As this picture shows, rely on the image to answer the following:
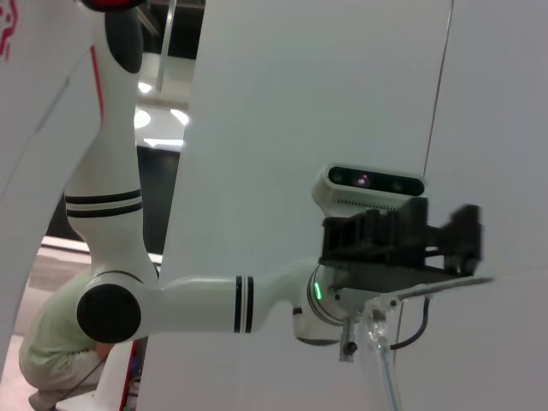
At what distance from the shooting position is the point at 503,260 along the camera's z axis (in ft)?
2.465

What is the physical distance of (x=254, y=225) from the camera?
77.1 cm

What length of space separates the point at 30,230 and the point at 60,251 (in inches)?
174.65

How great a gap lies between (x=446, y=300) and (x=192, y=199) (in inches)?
15.75

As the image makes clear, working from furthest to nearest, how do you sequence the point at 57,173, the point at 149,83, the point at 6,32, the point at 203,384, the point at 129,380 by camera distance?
the point at 149,83 → the point at 129,380 → the point at 203,384 → the point at 57,173 → the point at 6,32

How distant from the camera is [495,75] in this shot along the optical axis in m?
0.770

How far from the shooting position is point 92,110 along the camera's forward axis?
387 mm

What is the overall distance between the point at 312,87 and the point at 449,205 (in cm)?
26.6

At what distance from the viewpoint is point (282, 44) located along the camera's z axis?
31.00 inches

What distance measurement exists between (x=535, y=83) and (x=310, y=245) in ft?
1.335

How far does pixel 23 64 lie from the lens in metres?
0.267

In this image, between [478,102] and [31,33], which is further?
[478,102]

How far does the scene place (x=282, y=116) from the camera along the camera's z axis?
0.780 meters

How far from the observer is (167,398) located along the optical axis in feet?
2.493

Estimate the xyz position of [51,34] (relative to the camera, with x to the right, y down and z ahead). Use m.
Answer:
(-0.127, -0.096, 0.292)

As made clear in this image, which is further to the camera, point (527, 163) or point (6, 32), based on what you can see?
point (527, 163)

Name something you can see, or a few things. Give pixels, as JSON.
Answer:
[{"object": "glasses", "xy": [381, 359]}]

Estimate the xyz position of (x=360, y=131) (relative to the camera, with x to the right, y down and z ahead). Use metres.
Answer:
(0.119, -0.113, 0.772)
